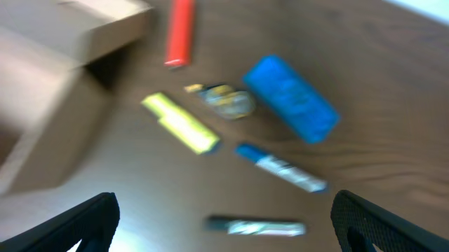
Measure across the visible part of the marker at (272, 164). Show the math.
Physical size: about 14.6 cm
Edge pixels: (237, 147), (324, 190)
Apparent size = sqrt((324 - 237)^2 + (190 - 147)^2) = 97 px
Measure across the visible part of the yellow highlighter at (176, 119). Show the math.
Physical size: about 11.5 cm
Edge pixels: (148, 96), (212, 149)
Apparent size = sqrt((212 - 148)^2 + (149 - 96)^2) = 83 px
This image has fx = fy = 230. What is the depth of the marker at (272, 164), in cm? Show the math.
Depth = focal length * physical size / apparent size = 230 * 14.6 / 97 = 34.6 cm
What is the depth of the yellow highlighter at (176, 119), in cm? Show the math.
Depth = focal length * physical size / apparent size = 230 * 11.5 / 83 = 31.9 cm
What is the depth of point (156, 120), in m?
0.324
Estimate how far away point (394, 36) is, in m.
0.412
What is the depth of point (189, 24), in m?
0.329
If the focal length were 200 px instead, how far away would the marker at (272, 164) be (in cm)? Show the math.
Depth = focal length * physical size / apparent size = 200 * 14.6 / 97 = 30.1 cm
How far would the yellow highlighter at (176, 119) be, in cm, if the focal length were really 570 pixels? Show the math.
Depth = focal length * physical size / apparent size = 570 * 11.5 / 83 = 79.0 cm
